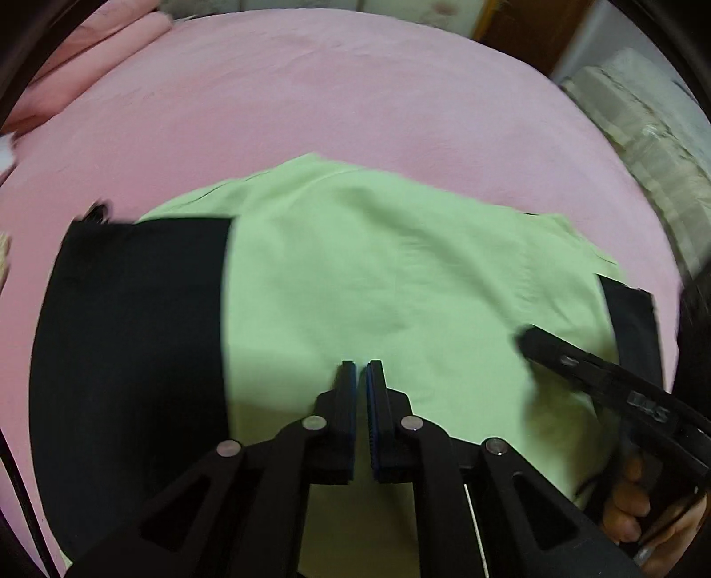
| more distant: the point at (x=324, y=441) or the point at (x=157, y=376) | The point at (x=157, y=376) |
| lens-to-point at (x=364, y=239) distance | 14.8 centimeters |
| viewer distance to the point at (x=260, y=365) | 11.6 centimeters |
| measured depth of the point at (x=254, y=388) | 11.1 centimeters |
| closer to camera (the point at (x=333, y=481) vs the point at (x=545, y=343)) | The point at (x=333, y=481) |
